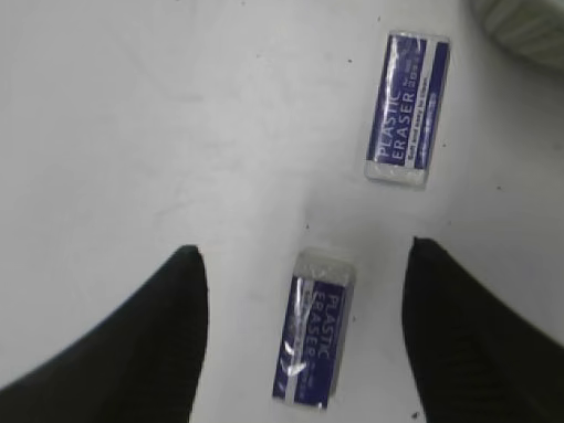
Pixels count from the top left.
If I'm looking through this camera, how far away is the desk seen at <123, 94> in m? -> 0.189 meters
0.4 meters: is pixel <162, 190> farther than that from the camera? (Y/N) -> N
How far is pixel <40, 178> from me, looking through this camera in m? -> 0.197 meters
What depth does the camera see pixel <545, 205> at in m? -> 0.176 meters
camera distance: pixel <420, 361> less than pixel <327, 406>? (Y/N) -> Y
